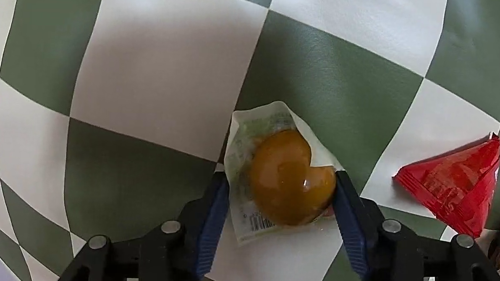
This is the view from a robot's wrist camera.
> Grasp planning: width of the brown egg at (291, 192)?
39 millimetres
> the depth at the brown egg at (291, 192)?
101 millimetres
